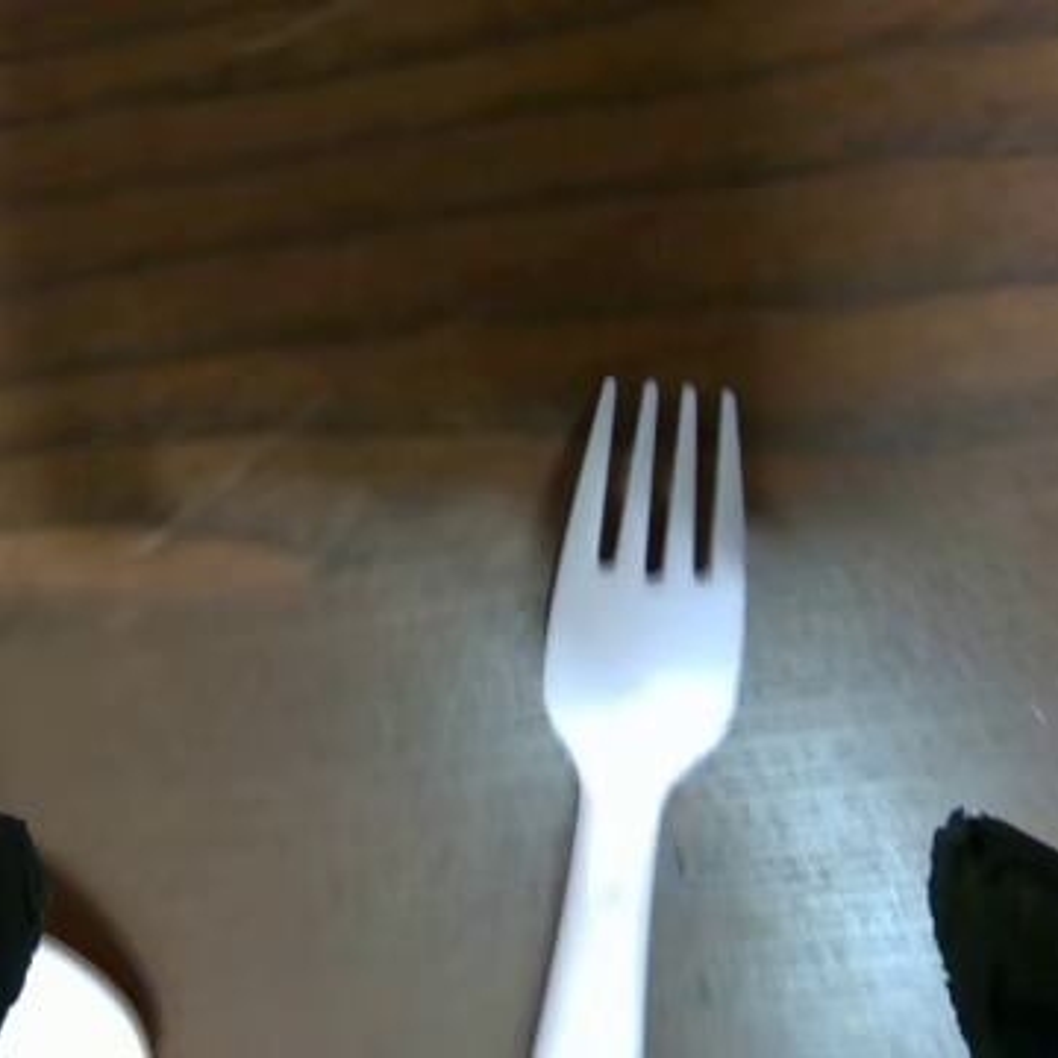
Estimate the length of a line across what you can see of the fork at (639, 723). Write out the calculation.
Physical size ~ 2.3 cm
Edge pixels: (552, 716), (725, 730)
Size in the image = sqrt((725 - 552)**2 + (730 - 716)**2) = 174 px
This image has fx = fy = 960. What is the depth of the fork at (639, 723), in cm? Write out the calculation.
Depth = focal length * physical size / size in the image = 960 * 2.3 / 174 = 12.7 cm
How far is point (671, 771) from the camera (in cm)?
13.1
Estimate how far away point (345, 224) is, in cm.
12.4
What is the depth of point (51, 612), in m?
0.143
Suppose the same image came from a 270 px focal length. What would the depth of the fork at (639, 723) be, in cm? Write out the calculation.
Depth = focal length * physical size / size in the image = 270 * 2.3 / 174 = 3.6 cm
